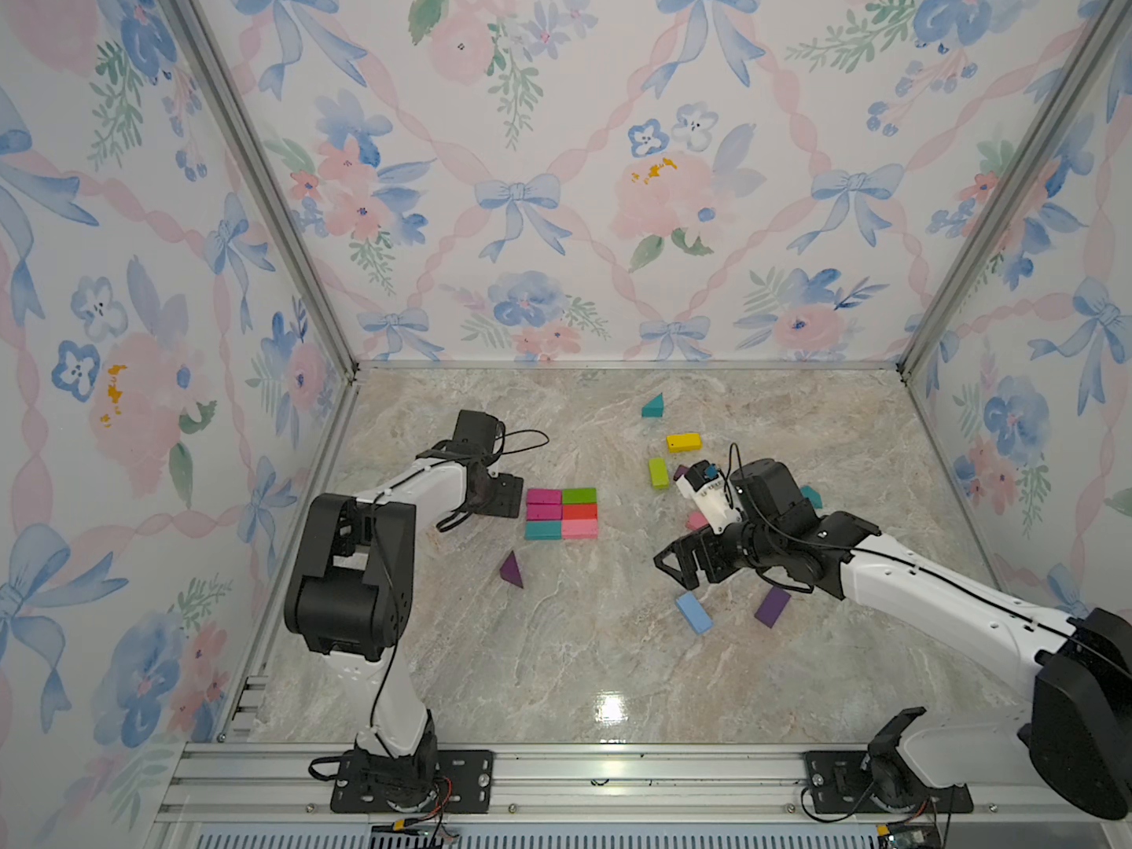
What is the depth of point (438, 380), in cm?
121.1
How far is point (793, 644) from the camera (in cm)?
87.7
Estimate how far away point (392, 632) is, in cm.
51.1
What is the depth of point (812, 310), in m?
1.163
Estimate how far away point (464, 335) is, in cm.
121.3
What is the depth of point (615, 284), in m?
1.120
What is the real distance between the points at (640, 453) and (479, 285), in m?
0.441
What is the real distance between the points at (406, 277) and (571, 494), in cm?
51.3
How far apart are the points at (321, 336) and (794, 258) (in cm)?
92.3
